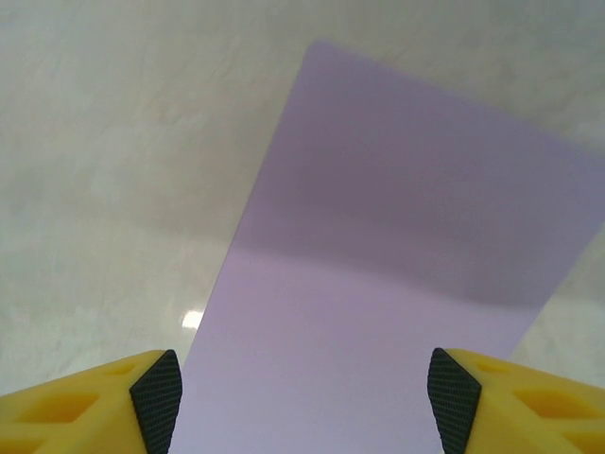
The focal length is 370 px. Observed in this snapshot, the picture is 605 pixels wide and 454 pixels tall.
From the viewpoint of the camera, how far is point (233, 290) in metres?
0.136

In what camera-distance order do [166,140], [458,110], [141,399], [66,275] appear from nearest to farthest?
[141,399], [458,110], [166,140], [66,275]

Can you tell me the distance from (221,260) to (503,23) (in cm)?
11.3

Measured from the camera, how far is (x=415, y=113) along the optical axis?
4.37 inches

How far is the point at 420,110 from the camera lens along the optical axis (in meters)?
0.110

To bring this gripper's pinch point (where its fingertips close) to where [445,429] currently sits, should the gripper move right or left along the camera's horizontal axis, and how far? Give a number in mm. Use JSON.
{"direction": "right", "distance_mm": 32}

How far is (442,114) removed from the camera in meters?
0.109

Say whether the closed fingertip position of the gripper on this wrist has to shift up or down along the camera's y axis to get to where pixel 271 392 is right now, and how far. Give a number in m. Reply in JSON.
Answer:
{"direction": "down", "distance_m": 0.028}

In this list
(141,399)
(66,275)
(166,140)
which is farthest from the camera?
(66,275)

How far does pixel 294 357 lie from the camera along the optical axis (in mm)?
137

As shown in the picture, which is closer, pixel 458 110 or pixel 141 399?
pixel 141 399

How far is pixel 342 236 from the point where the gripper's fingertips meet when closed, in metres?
0.047

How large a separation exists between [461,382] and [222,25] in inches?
4.69

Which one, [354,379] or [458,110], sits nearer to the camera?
[458,110]

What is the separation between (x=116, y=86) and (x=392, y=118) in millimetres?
95

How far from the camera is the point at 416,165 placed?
0.114 meters

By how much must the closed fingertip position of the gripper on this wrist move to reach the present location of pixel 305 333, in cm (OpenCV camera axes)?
(0.1, 0.3, 4.1)

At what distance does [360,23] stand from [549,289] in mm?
99

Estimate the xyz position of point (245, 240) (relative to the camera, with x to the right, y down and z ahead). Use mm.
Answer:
(-19, 4, 131)

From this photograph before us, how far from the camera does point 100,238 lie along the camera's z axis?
0.143m

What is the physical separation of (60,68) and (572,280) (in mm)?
185

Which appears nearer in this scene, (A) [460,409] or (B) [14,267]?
(A) [460,409]

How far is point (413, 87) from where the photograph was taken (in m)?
0.109

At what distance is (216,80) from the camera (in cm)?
12.1

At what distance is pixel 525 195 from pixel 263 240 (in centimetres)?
8.3

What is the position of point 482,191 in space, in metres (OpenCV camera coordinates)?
(0.056, -0.011, 0.112)

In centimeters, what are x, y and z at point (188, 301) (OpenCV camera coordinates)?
(-4.2, 2.8, 14.1)
